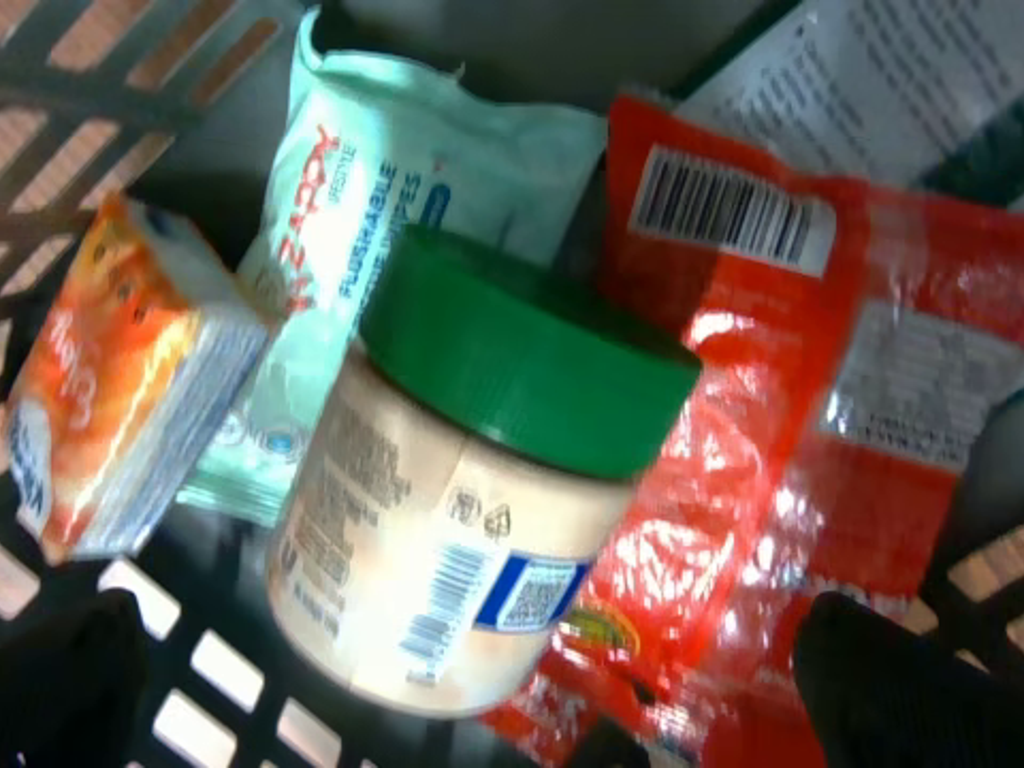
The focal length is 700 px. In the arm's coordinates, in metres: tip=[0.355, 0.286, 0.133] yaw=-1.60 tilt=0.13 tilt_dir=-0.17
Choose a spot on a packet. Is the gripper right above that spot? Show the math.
Packet: pixel (150, 340)
Spot straight below the gripper: (459, 538)
Gap right in the image ≈ -0.064 m
Gap up in the image ≈ 0.024 m
Image right, in the arm's axes = (cos(yaw), sin(yaw)) = (cos(-1.60), sin(-1.60)) = (-0.029, -1.000)
Image up, in the arm's axes = (-sin(yaw), cos(yaw)) = (1.000, -0.029)
Move = gap right × image right + gap up × image up = -0.064 × (-0.029, -1.000) + 0.024 × (1.000, -0.029) = (0.026, 0.063) m
Goal = tip + move = (0.355, 0.286) + (0.026, 0.063) = (0.381, 0.349) m
Length of the move = √(0.026² + 0.063²) = 0.068 m
Lined up (within 0.02 m)? 0.068 ≥ 0.02, so no
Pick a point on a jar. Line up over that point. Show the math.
Jar: pixel (510, 391)
Spot straight below the gripper: (459, 538)
Gap right in the image ≈ 0.008 m
Gap up in the image ≈ 0.025 m
Image right, in the arm's axes = (cos(yaw), sin(yaw)) = (cos(-1.60), sin(-1.60)) = (-0.029, -1.000)
Image up, in the arm's axes = (-sin(yaw), cos(yaw)) = (1.000, -0.029)
Move = gap right × image right + gap up × image up = 0.008 × (-0.029, -1.000) + 0.025 × (1.000, -0.029) = (0.025, -0.009) m
Goal = tip + move = (0.355, 0.286) + (0.025, -0.009) = (0.380, 0.277) m
Length of the move = √(0.025² + (-0.009)²) = 0.027 m
Already lined up (within 0.02 m)? 0.027 ≥ 0.02, so no
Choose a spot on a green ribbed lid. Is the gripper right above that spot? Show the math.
Green ribbed lid: pixel (496, 340)
Spot straight below the gripper: (459, 538)
Gap right in the image ≈ 0.006 m
Gap up in the image ≈ 0.033 m
Image right, in the arm's axes = (cos(yaw), sin(yaw)) = (cos(-1.60), sin(-1.60)) = (-0.029, -1.000)
Image up, in the arm's axes = (-sin(yaw), cos(yaw)) = (1.000, -0.029)
Move = gap right × image right + gap up × image up = 0.006 × (-0.029, -1.000) + 0.033 × (1.000, -0.029) = (0.033, -0.007) m
Goal = tip + move = (0.355, 0.286) + (0.033, -0.007) = (0.388, 0.279) m
Length of the move = √(0.033² + (-0.007)²) = 0.034 m
Lined up (within 0.02 m)? 0.034 ≥ 0.02, so no
